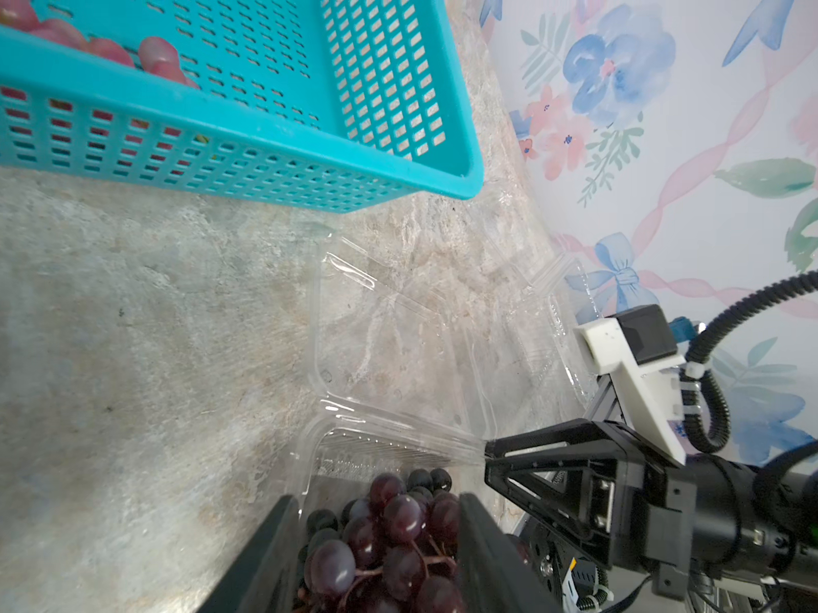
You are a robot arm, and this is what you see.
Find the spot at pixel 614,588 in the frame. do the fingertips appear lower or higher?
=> higher
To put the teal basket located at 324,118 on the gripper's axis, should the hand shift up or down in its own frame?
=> up
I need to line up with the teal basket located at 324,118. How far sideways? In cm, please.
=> left: 4.6 cm
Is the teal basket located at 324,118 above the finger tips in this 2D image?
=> yes
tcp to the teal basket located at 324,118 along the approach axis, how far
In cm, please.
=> 25.7 cm
